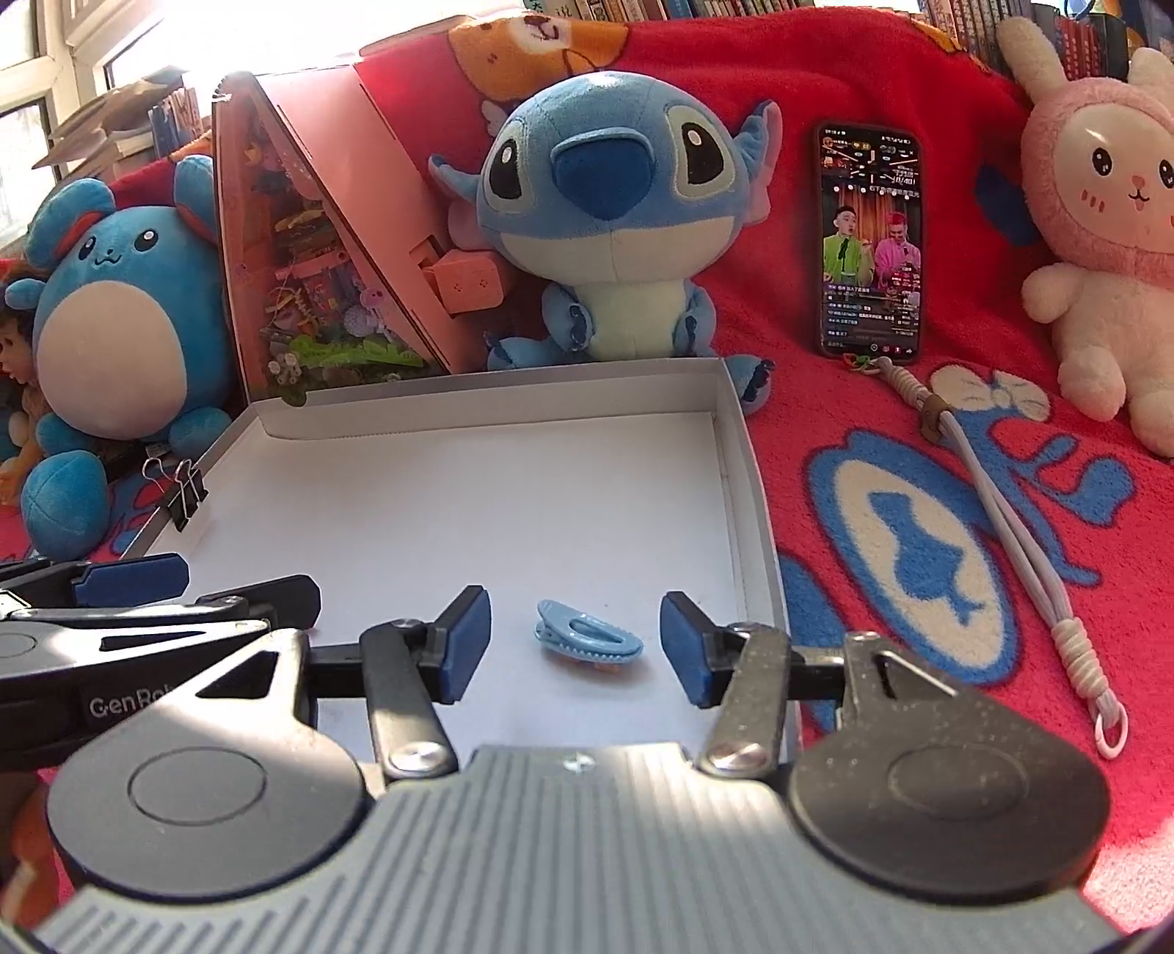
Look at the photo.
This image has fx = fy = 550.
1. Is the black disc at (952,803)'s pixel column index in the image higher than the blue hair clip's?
yes
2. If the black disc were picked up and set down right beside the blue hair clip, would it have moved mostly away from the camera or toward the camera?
away from the camera
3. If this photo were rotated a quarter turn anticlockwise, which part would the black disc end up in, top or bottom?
top
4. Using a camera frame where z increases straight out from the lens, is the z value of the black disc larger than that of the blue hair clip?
no
